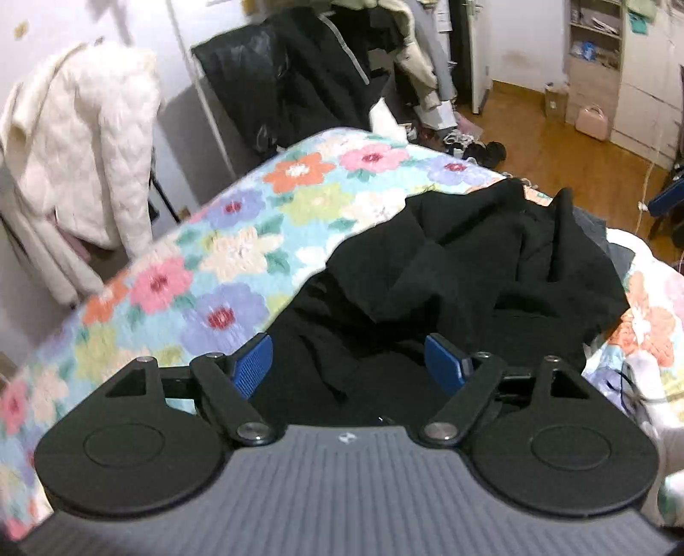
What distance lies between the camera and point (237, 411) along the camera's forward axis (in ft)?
0.228

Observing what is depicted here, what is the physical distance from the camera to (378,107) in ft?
3.628

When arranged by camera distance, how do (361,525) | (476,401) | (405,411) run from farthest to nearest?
(405,411) → (476,401) → (361,525)

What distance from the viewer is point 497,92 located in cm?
249.2

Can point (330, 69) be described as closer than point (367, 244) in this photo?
No

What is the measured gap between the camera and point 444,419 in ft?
0.219

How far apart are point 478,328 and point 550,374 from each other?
338mm

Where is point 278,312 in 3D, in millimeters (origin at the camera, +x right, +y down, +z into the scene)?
(-104, 60, 485)

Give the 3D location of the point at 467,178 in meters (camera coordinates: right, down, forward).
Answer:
(0.257, -0.203, 0.626)

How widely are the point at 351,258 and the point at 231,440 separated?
40.2 cm

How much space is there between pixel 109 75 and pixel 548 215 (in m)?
1.048

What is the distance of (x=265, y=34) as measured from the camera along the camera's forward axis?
2.686ft

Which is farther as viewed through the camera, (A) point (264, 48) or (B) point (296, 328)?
(A) point (264, 48)

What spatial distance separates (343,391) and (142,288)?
502 mm

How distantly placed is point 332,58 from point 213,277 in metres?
0.859

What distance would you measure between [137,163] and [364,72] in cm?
87.0

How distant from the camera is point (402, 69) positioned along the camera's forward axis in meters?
1.351

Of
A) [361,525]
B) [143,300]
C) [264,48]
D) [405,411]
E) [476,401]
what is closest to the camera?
[361,525]

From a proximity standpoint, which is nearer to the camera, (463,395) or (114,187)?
(463,395)

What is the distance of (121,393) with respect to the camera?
70mm

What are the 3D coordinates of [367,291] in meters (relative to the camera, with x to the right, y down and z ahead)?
(0.030, 0.024, 0.442)

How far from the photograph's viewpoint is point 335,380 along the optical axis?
0.390m

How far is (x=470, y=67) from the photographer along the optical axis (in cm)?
202.2
